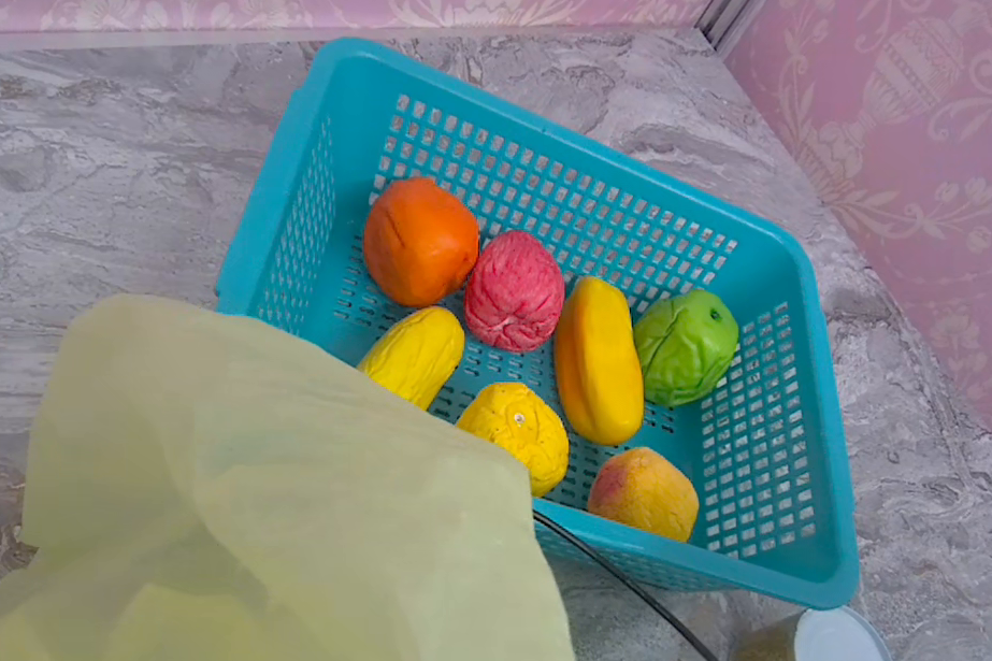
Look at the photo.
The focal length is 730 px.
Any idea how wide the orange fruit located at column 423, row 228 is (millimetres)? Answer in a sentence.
From the image, the width of the orange fruit located at column 423, row 228 is estimated at 69 millimetres.
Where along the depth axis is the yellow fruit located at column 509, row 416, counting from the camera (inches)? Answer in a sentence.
The yellow fruit located at column 509, row 416 appears at a camera distance of 15.9 inches.
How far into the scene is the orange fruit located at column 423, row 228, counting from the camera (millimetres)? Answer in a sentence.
The camera is separated from the orange fruit located at column 423, row 228 by 440 millimetres.
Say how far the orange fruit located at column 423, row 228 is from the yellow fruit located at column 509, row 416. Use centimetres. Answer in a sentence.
Measured point to point, the orange fruit located at column 423, row 228 and the yellow fruit located at column 509, row 416 are 12.4 centimetres apart.
